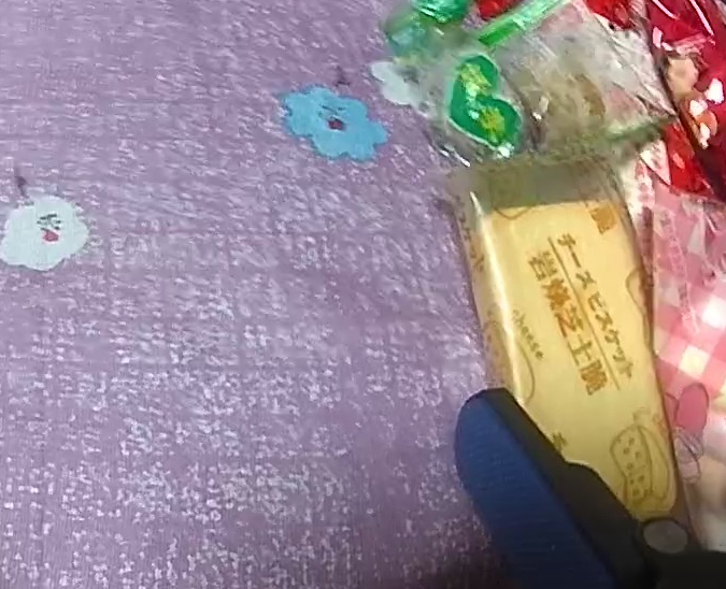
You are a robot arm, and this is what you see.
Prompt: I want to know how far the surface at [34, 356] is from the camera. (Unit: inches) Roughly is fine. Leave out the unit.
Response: 4

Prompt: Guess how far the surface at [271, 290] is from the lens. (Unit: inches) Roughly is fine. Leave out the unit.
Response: 5

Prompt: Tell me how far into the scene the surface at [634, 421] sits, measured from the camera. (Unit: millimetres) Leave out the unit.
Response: 119

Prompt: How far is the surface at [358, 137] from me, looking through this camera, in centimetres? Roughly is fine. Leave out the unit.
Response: 15

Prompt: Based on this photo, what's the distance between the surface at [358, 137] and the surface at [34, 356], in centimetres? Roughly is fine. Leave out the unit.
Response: 8

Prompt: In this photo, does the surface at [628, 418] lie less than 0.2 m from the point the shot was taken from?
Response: yes

